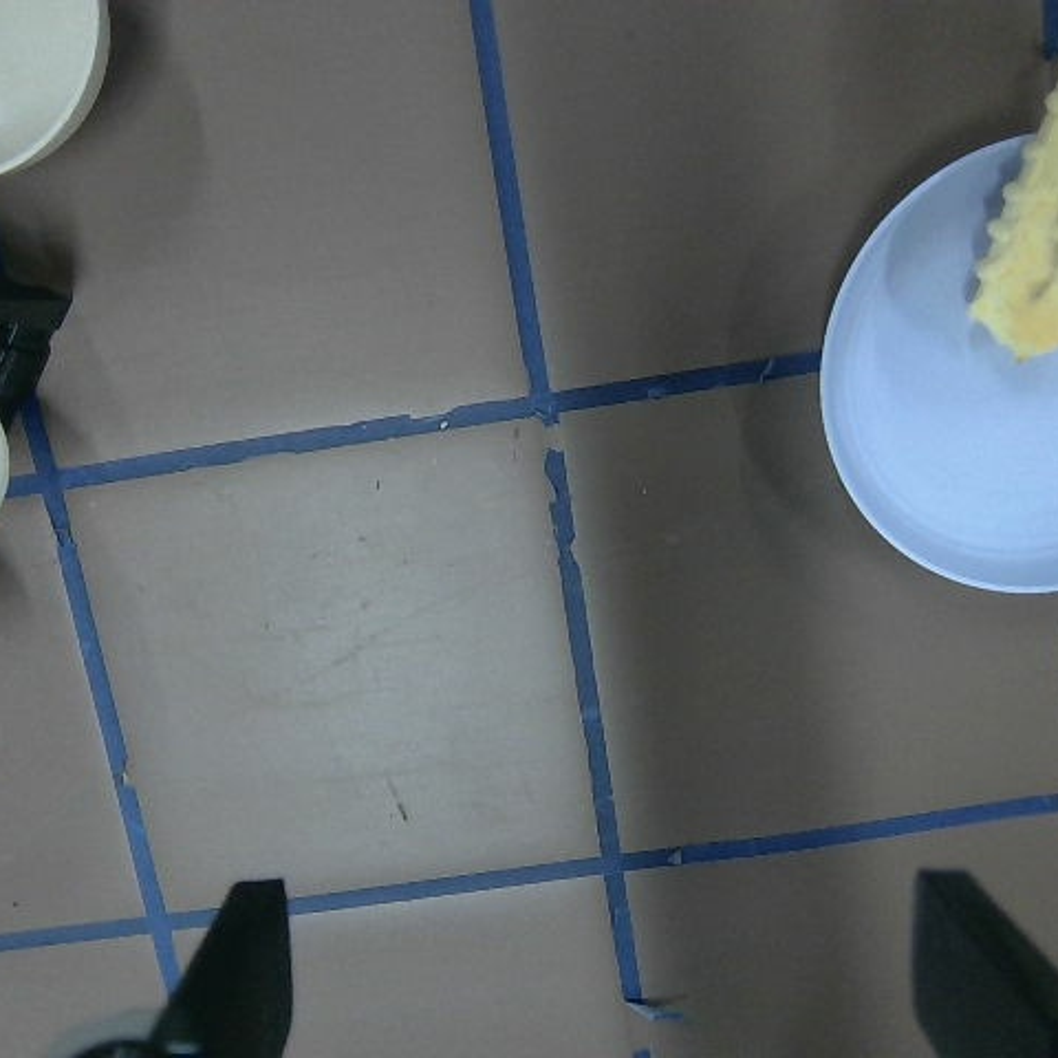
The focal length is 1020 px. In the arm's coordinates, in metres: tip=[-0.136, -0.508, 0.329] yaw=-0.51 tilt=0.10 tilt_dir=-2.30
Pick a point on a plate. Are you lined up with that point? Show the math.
Plate: at (1048, 472)
Where the gripper would land: (554, 510)
Gap right in the picture ≈ 0.230 m
Gap up in the picture ≈ 0.017 m
Picture right, in the arm's axes = (cos(yaw), sin(yaw)) = (cos(-0.51), sin(-0.51)) = (0.873, -0.488)
Picture up, in the arm's axes = (-sin(yaw), cos(yaw)) = (0.488, 0.873)
Move = gap right × picture right + gap up × picture up = 0.230 × (0.873, -0.488) + 0.017 × (0.488, 0.873) = (0.209, -0.097) m
Goal = tip + move = (-0.136, -0.508) + (0.209, -0.097) = (0.073, -0.605) m
Length of the move = √(0.209² + (-0.097)²) = 0.230 m
Lined up (within 0.02 m)? 0.230 ≥ 0.02, so no
